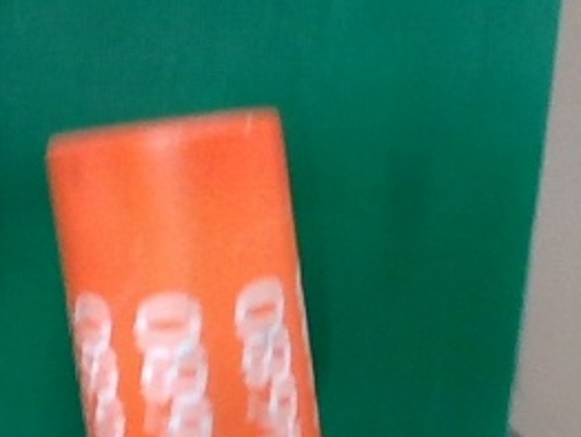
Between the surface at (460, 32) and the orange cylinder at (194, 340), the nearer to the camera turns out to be the orange cylinder at (194, 340).
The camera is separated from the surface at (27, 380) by 18.6 cm.
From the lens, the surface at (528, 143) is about 20.3 cm away.
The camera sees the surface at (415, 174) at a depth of 19.9 cm.
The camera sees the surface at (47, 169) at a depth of 18.2 cm.
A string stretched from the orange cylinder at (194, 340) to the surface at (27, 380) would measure 5.1 cm.
